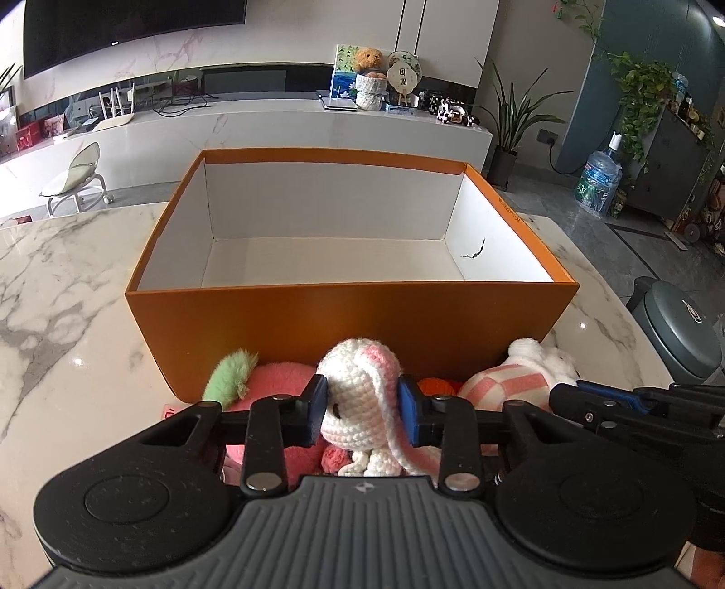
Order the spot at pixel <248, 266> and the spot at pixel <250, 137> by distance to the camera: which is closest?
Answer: the spot at pixel <248, 266>
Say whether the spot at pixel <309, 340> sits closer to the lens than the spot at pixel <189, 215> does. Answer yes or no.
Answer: yes
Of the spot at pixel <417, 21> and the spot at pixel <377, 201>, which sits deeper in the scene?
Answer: the spot at pixel <417, 21>
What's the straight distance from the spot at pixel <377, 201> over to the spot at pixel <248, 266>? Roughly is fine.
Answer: 16cm
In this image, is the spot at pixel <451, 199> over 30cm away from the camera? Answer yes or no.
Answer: yes
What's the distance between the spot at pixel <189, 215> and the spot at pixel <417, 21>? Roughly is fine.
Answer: 158cm
